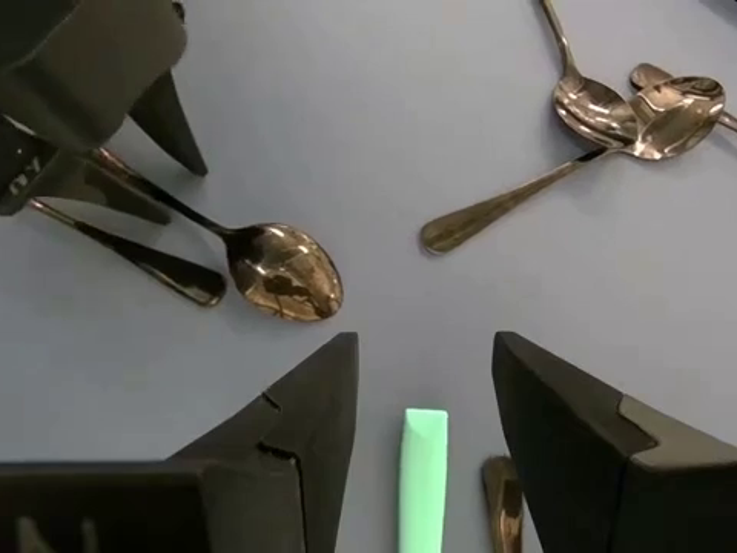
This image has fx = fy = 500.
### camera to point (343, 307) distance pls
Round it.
9 in.

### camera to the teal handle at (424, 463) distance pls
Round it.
8 in.

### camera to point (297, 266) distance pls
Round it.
9 in.

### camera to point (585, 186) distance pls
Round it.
10 in.

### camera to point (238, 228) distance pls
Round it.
10 in.

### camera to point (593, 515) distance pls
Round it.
3 in.

